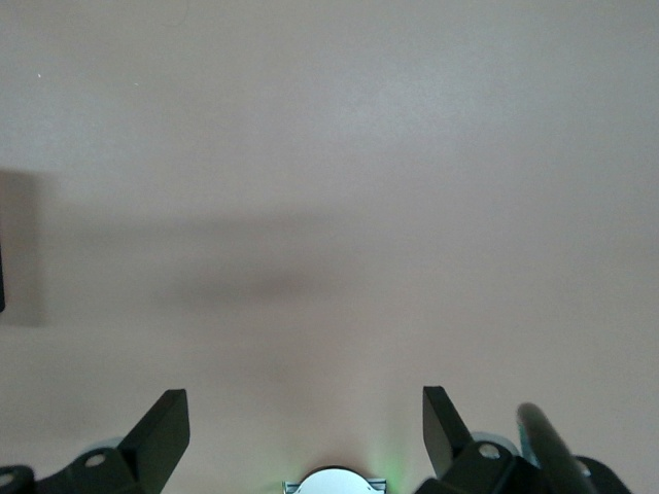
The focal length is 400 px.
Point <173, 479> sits 731 mm from the camera.
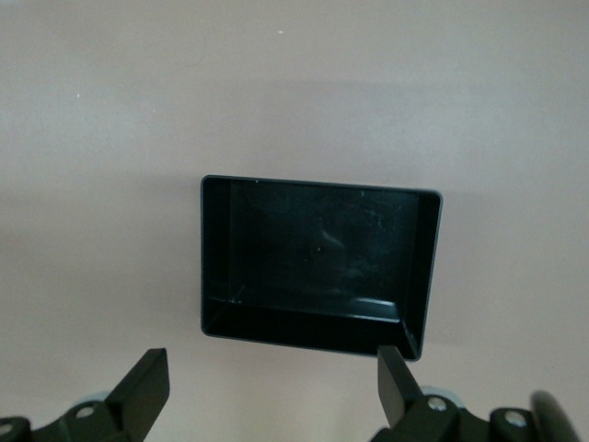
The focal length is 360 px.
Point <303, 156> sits 565 mm from the camera.
